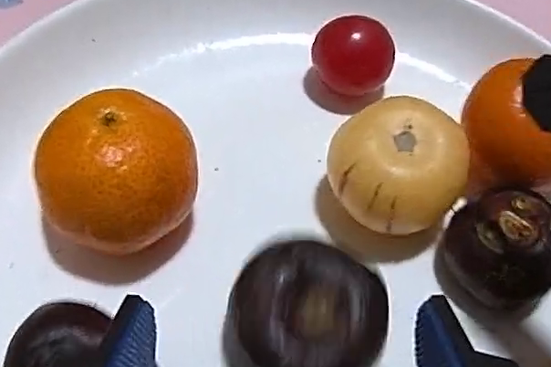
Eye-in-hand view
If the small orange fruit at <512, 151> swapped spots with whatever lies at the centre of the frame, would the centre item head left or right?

Right.

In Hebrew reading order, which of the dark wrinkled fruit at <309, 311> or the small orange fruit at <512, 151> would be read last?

The dark wrinkled fruit.

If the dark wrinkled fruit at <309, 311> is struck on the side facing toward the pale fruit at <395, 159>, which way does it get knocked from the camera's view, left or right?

Left.

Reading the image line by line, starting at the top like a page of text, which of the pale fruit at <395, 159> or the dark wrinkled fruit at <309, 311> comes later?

The dark wrinkled fruit.

